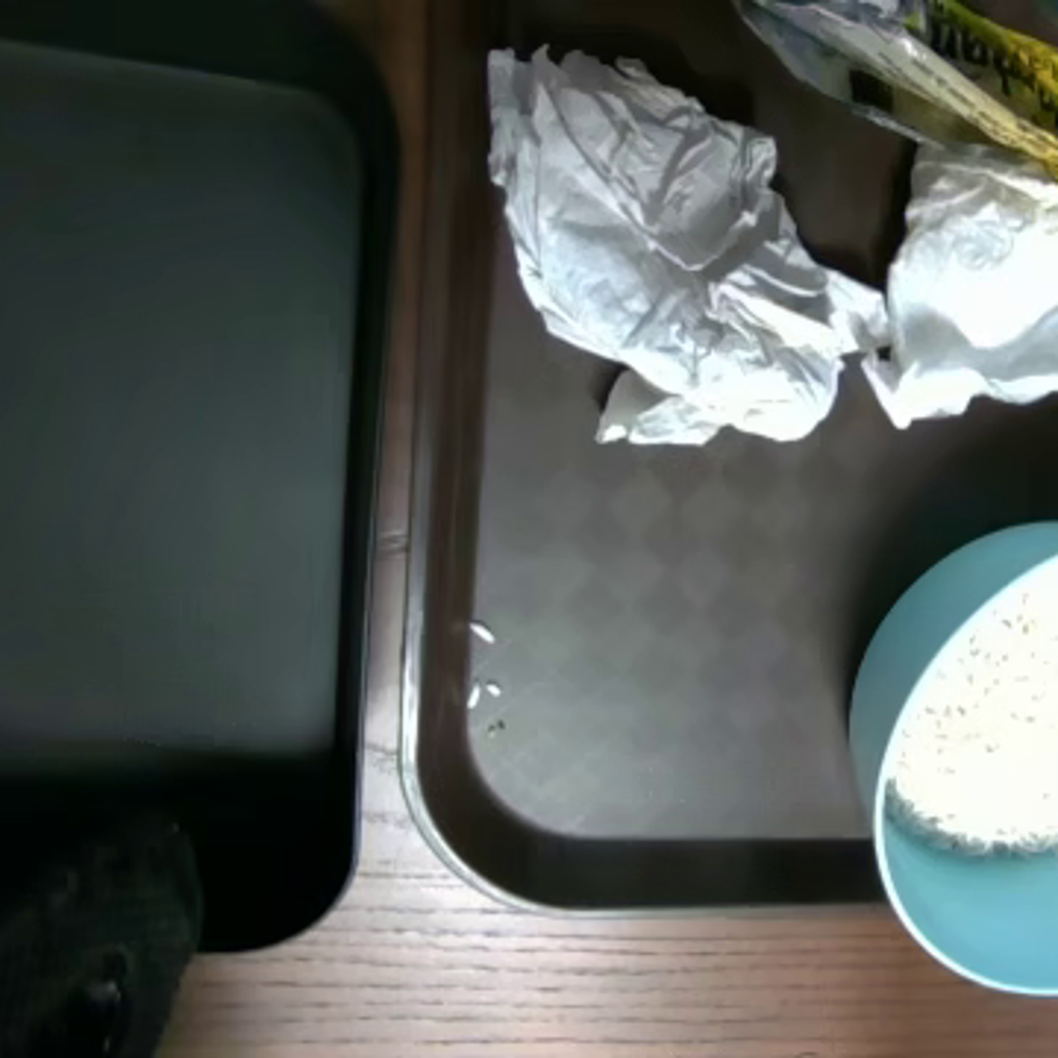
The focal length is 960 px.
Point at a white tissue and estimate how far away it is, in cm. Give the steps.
Pixel: (674, 280)
Edges: (532, 302), (769, 184)
Span in pixels = √((769 − 532)² + (302 − 184)²) = 265 px
True span ≈ 5.3 cm
Distance from the camera = focal length × true span ÷ span in pixels = 960 × 5.3 ÷ 265 = 19.2 cm
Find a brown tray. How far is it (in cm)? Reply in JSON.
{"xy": [680, 577], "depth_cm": 23.5}
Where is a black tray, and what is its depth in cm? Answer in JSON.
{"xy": [39, 195], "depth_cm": 18.9}
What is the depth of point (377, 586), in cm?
22.2
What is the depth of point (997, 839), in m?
0.264
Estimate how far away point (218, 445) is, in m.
0.207
